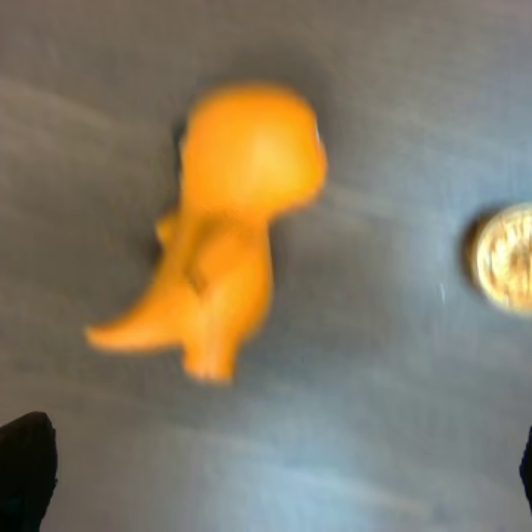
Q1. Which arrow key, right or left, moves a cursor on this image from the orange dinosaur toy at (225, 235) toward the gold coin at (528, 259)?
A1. right

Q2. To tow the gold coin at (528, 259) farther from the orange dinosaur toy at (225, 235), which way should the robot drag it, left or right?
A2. right

